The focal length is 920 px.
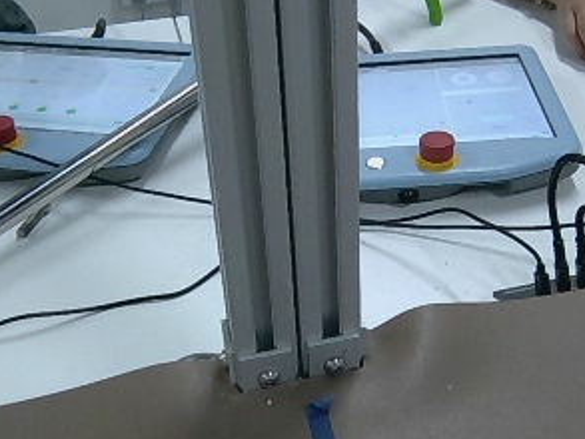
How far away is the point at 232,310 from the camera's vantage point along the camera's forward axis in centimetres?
42.2

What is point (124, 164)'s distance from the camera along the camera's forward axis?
2.602ft

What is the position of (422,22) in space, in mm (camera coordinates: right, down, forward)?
(149, -224, 1060)

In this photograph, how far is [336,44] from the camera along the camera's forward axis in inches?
14.29

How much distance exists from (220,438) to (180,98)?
0.436 metres

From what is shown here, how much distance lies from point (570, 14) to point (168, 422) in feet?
2.291

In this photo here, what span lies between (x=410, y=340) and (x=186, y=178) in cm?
39.4

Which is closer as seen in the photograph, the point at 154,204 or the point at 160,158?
the point at 154,204

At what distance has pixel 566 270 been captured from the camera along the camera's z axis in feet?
1.992

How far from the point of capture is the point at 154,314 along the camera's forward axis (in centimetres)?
67.4

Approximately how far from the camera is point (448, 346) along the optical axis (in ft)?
1.535

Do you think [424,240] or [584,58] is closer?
[424,240]

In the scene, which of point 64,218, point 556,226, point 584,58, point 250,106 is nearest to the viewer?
point 250,106

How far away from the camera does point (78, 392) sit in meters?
0.461

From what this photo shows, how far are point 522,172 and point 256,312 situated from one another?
1.255ft

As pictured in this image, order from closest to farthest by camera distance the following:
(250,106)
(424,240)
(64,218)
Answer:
1. (250,106)
2. (424,240)
3. (64,218)

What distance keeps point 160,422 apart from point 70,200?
398 millimetres

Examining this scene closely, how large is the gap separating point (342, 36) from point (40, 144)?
1.682ft

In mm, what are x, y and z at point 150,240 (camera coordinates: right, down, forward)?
(-113, 17, 748)

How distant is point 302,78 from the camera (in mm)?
368

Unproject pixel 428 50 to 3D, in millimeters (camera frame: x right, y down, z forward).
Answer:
(134, -166, 913)

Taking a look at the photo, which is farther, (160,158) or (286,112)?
(160,158)

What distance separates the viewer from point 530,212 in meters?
0.738
